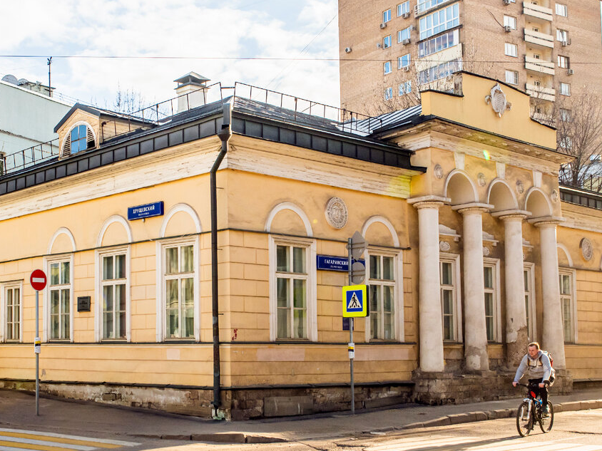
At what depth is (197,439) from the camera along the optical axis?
13444 millimetres

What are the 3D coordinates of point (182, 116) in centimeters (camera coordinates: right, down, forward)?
(-319, -295, 2183)

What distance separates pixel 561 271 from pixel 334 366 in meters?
10.8

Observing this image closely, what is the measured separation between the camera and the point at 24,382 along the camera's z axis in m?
20.8

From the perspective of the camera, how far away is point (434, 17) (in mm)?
59196

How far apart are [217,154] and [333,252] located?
11.8 ft

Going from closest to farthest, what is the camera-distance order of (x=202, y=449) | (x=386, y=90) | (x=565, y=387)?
(x=202, y=449) < (x=565, y=387) < (x=386, y=90)

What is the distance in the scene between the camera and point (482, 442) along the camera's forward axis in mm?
12845

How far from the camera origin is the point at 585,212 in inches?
1039

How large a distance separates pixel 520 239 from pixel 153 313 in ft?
33.8

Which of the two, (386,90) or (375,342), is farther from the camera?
(386,90)

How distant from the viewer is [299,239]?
1720cm

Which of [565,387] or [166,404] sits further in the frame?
[565,387]

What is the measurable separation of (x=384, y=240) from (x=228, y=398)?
577cm

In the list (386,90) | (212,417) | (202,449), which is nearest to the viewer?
(202,449)

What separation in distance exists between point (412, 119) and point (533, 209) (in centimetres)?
608

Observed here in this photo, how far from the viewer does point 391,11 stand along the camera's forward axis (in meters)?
62.8

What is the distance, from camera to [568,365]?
24.7 m

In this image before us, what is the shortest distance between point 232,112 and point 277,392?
5.64 metres

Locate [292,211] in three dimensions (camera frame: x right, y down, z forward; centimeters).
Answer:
(-17, -29, 1715)

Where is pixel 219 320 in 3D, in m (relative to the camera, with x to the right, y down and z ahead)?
(-1.60, 1.86, 15.88)

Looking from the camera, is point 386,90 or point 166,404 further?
point 386,90

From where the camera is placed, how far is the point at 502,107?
21.8 m
